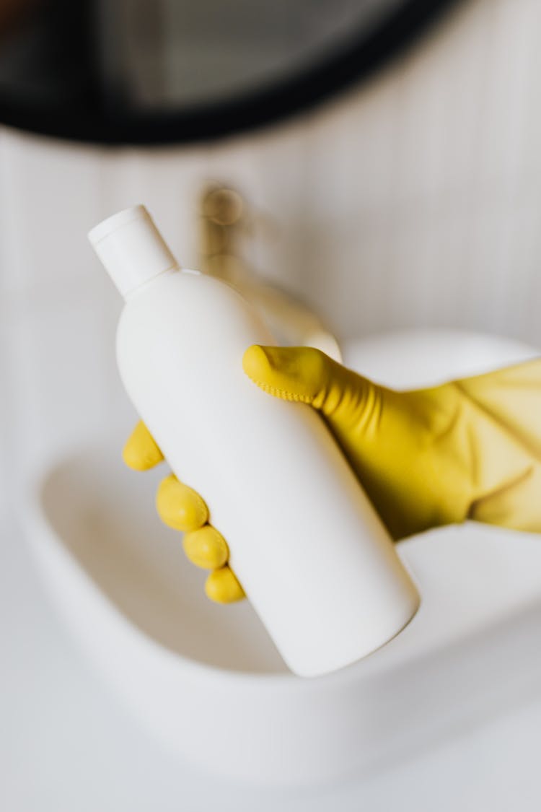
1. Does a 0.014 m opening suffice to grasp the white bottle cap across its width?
no
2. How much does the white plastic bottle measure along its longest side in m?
0.197
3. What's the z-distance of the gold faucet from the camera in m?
0.876
